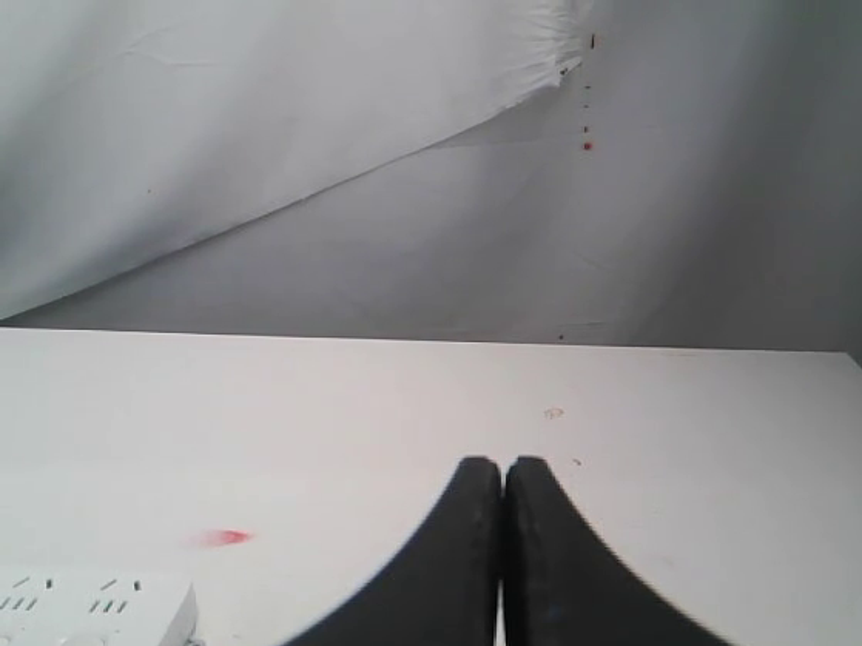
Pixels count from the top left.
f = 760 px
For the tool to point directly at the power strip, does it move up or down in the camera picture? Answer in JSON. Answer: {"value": "down"}
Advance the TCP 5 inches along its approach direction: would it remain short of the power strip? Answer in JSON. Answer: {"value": true}
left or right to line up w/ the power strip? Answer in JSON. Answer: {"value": "left"}
